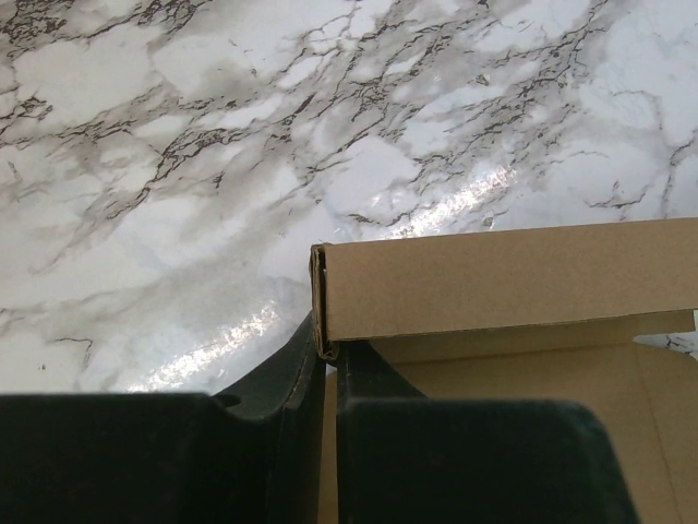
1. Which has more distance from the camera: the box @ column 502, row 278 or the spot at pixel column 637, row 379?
It's the spot at pixel column 637, row 379.
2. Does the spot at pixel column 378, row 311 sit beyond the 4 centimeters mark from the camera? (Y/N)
Y
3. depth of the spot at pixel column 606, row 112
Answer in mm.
Approximately 206 millimeters.
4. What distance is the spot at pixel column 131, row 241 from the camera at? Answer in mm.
The depth is 177 millimeters.
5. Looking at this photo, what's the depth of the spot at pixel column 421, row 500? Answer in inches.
Roughly 1.1 inches from the viewpoint.
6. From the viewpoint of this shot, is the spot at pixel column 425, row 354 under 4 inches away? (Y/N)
N
